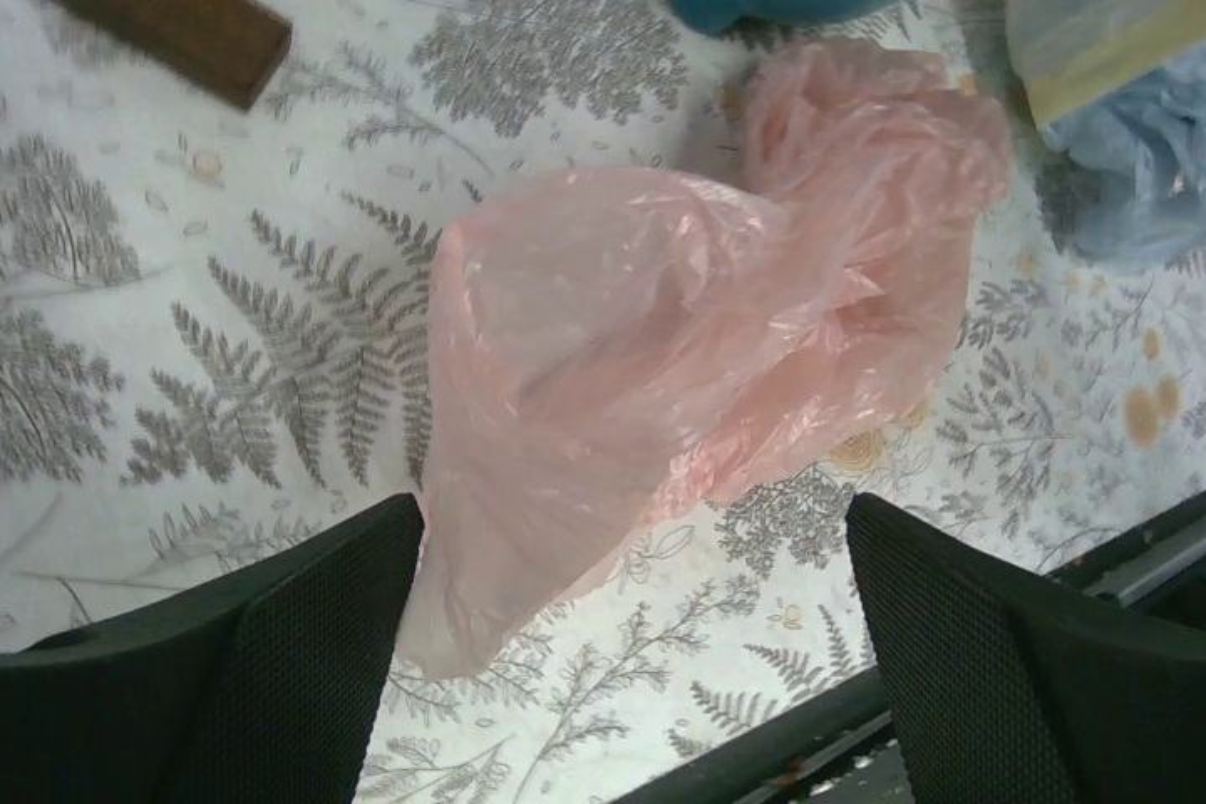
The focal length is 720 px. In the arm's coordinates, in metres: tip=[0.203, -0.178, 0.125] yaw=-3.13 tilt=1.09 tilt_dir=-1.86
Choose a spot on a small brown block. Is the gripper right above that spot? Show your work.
Small brown block: at (221, 41)
Going straight down, the gripper lands at: (554, 501)
Error right in the image ≈ -0.086 m
Error up in the image ≈ 0.136 m
Image right, in the arm's axes = (cos(yaw), sin(yaw)) = (cos(-3.13), sin(-3.13)) = (-1.000, -0.012)
Image up, in the arm's axes = (-sin(yaw), cos(yaw)) = (0.012, -1.000)
Move = error right × image right + error up × image up = -0.086 × (-1.000, -0.012) + 0.136 × (0.012, -1.000) = (0.088, -0.135) m
Target = tip + move = (0.203, -0.178) + (0.088, -0.135) = (0.291, -0.313) m
Length of the move = √(0.088² + (-0.135)²) = 0.161 m
Lined up (within 0.02 m)? 0.161 ≥ 0.02, so no
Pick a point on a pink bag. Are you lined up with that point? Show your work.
Pink bag: at (689, 325)
Going straight down, the gripper lands at: (554, 501)
Error right in the image ≈ 0.038 m
Error up in the image ≈ 0.050 m
Image right, in the arm's axes = (cos(yaw), sin(yaw)) = (cos(-3.13), sin(-3.13)) = (-1.000, -0.012)
Image up, in the arm's axes = (-sin(yaw), cos(yaw)) = (0.012, -1.000)
Move = error right × image right + error up × image up = 0.038 × (-1.000, -0.012) + 0.050 × (0.012, -1.000) = (-0.037, -0.050) m
Target = tip + move = (0.203, -0.178) + (-0.037, -0.050) = (0.166, -0.228) m
Length of the move = √((-0.037)² + (-0.050)²) = 0.062 m
Lined up (within 0.02 m)? 0.062 ≥ 0.02, so no
